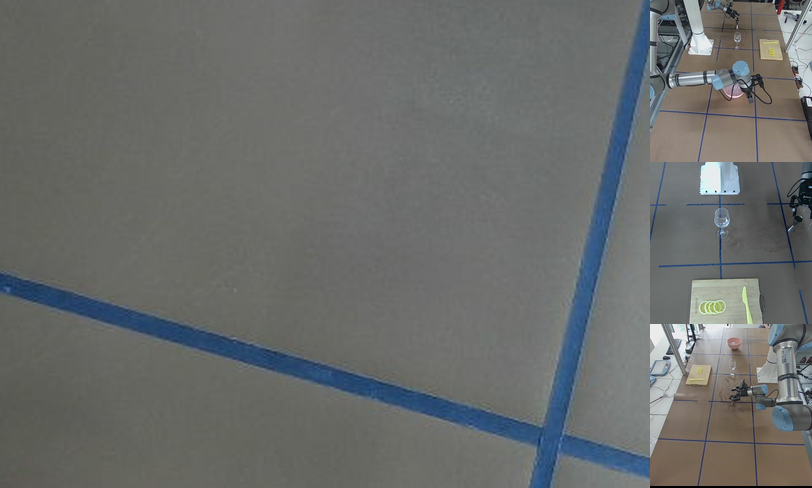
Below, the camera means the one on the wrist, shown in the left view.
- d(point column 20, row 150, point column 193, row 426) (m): 0.177
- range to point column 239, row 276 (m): 0.414
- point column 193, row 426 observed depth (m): 0.393
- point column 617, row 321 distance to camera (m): 0.400
